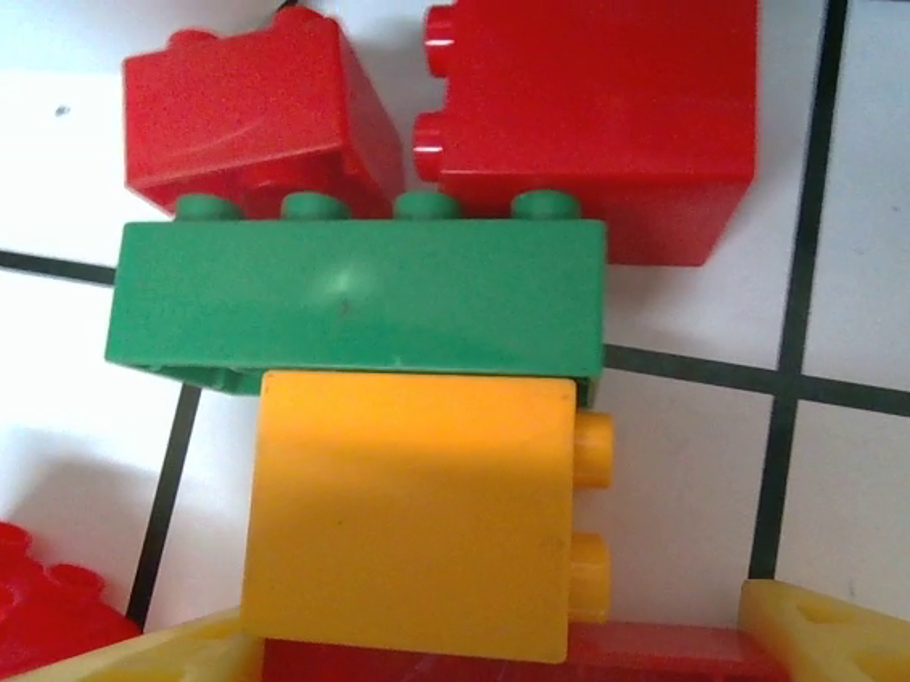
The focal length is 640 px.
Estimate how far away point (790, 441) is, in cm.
9.9
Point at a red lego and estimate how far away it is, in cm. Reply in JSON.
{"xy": [616, 103], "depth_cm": 7.7}
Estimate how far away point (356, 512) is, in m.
0.07
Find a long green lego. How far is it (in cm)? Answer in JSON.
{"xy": [227, 298], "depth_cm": 8.0}
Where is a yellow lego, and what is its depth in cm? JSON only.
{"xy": [412, 499], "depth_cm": 7.4}
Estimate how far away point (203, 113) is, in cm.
8.5
